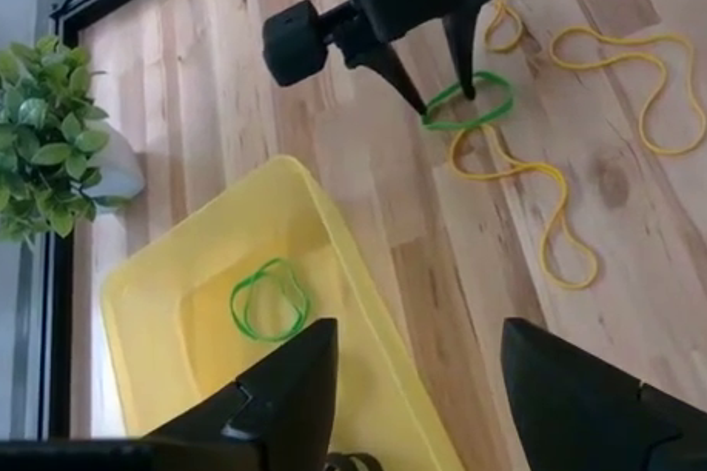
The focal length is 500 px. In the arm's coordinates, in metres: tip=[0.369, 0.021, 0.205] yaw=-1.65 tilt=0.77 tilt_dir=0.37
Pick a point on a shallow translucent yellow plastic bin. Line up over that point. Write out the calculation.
Shallow translucent yellow plastic bin: pixel (180, 348)
Where the gripper would land: (545, 398)
Error right in the picture ≈ -0.281 m
Error up in the picture ≈ 0.046 m
Picture right, in the arm's axes = (cos(yaw), sin(yaw)) = (cos(-1.65), sin(-1.65)) = (-0.079, -0.997)
Picture up, in the arm's axes = (-sin(yaw), cos(yaw)) = (0.997, -0.079)
Move = error right × picture right + error up × picture up = -0.281 × (-0.079, -0.997) + 0.046 × (0.997, -0.079) = (0.068, 0.277) m
New position = tip + move = (0.369, 0.021) + (0.068, 0.277) = (0.437, 0.298) m
Distance to move = √(0.068² + 0.277²) = 0.285 m
Lined up before the move (within 0.02 m)? 0.285 ≥ 0.02, so no
